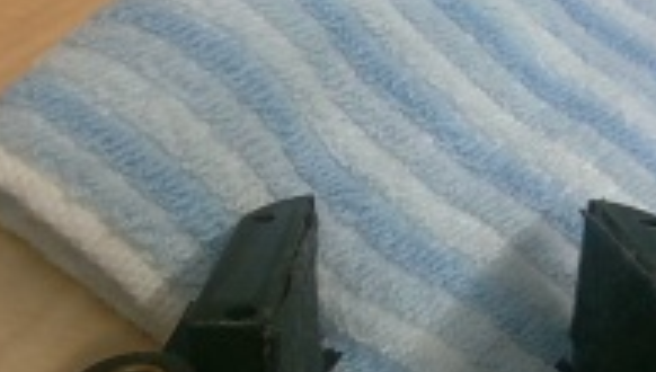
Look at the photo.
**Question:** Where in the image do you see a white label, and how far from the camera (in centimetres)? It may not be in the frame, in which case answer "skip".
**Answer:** skip

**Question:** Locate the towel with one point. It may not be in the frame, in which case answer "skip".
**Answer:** 610,86

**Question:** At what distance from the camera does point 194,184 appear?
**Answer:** About 10.2 centimeters.

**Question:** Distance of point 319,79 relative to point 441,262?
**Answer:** About 3.6 centimeters.

